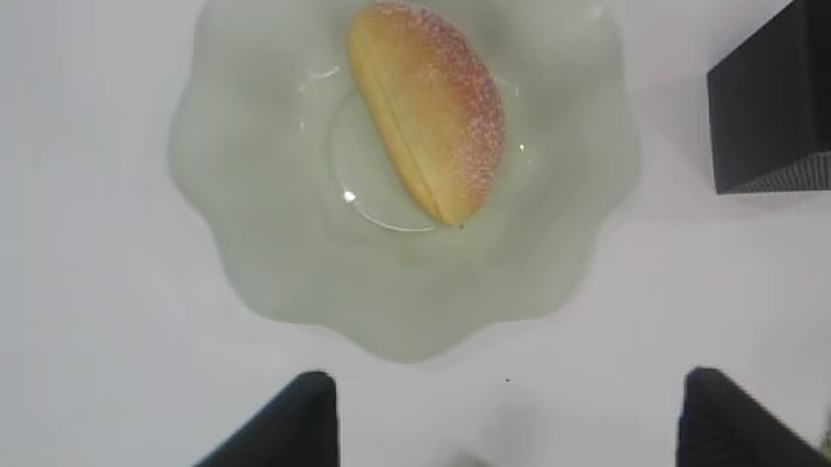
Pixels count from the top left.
[INFO] required jaw opening for the bread at pixel <428, 91>: 2.4 inches
[INFO] the bread at pixel <428, 91> depth from viewpoint: 14.0 inches
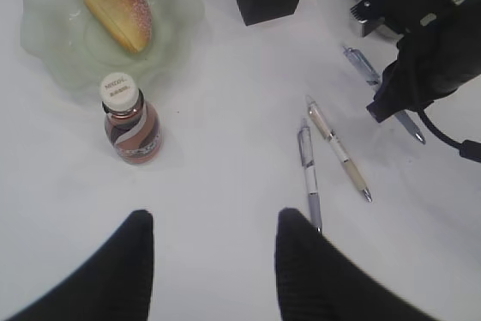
[INFO] required jaw opening for the white cap at pixel <119, 93>: 1.3 inches
[INFO] the white cap at pixel <119, 93> depth from viewpoint: 14.2 inches
